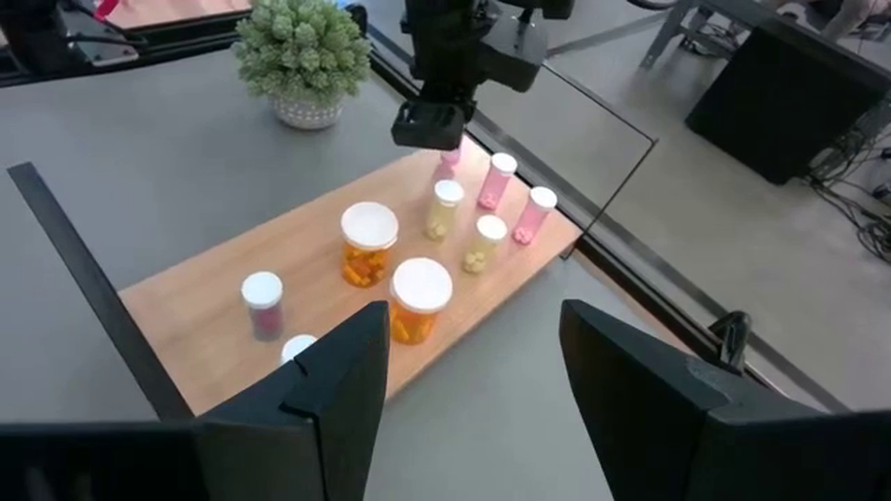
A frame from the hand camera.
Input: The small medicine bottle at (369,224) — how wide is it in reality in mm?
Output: 36mm
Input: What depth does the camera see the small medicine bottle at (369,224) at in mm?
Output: 354mm
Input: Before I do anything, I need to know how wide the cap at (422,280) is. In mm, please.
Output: 44mm
